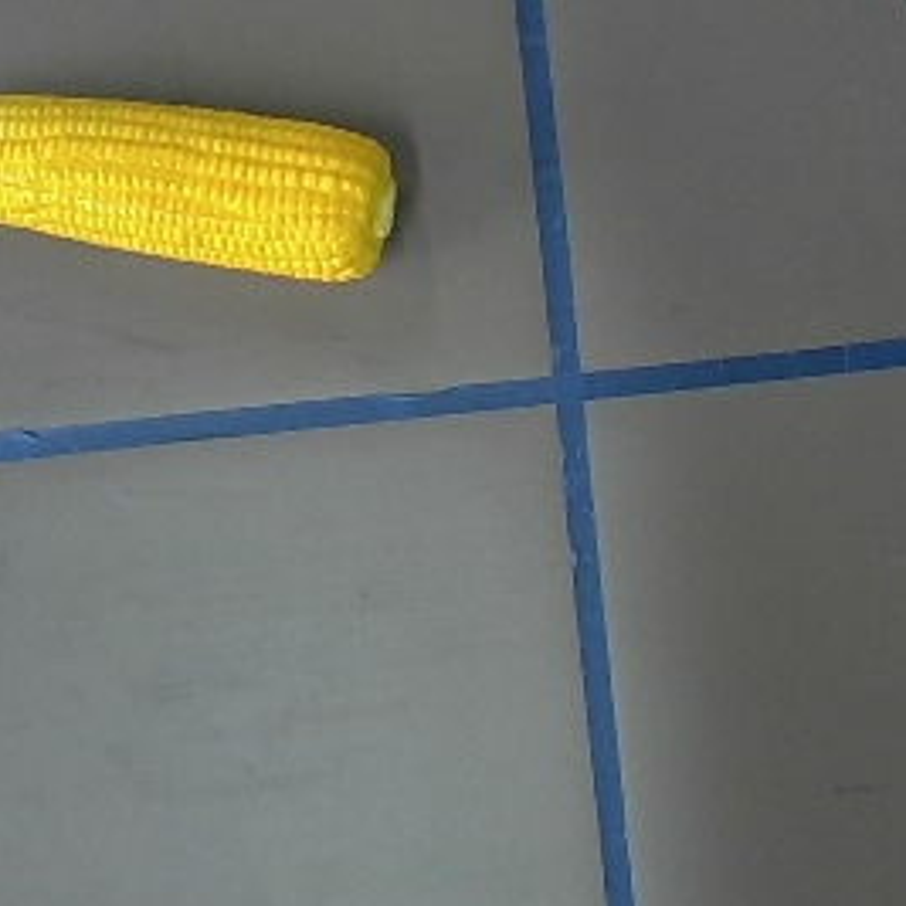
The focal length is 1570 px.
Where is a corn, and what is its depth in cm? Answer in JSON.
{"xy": [191, 184], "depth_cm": 50.0}
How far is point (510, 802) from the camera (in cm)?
55.1
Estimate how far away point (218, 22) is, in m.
0.542
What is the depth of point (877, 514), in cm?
54.8
